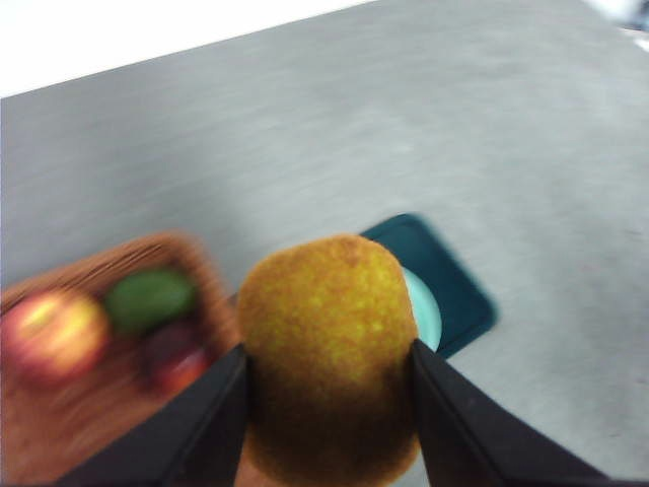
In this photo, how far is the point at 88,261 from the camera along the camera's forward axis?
402 millimetres

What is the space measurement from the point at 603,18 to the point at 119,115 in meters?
0.84

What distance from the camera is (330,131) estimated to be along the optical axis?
608mm

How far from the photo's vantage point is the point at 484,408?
0.283ft

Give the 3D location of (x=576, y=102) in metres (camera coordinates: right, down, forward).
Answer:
(0.373, -0.216, 0.708)

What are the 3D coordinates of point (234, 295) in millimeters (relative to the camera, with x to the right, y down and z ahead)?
(-100, 53, 474)

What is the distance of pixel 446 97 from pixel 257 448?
646 mm

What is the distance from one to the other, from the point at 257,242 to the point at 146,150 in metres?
0.18

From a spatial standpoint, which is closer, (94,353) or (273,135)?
(94,353)

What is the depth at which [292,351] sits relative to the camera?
104 millimetres

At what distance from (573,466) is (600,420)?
483mm

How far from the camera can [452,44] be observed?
0.73 meters

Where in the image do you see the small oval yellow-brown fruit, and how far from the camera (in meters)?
[329,356], 0.102 meters

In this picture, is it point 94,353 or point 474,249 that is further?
point 474,249

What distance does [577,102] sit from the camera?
2.324 feet

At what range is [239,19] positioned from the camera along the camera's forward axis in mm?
662

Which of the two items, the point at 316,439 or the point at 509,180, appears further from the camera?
the point at 509,180

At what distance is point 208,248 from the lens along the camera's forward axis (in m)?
0.50
